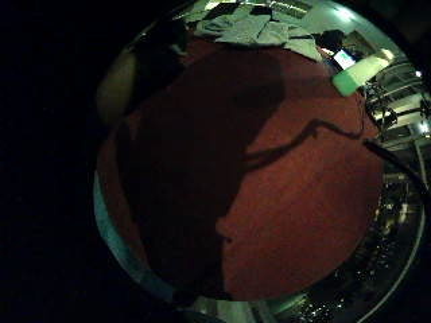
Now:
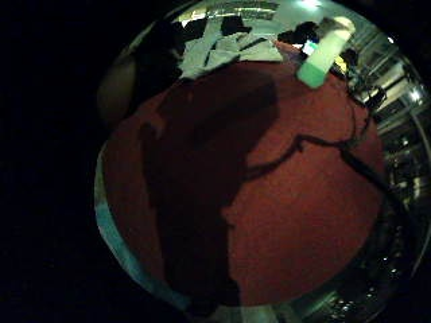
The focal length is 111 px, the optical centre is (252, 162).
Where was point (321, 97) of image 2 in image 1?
[345, 105]
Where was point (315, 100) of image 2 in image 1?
[341, 106]
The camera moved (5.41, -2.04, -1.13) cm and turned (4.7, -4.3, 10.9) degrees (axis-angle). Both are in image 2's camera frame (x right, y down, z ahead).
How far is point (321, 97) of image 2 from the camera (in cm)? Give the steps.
Same point in image 1: (345, 105)
Lens distortion: too large to triangulate
Depth by eye ≈ 17.6 cm
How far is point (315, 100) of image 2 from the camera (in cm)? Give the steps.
Same point in image 1: (341, 106)
Lens distortion: too large to triangulate
Depth by eye ≈ 17.4 cm
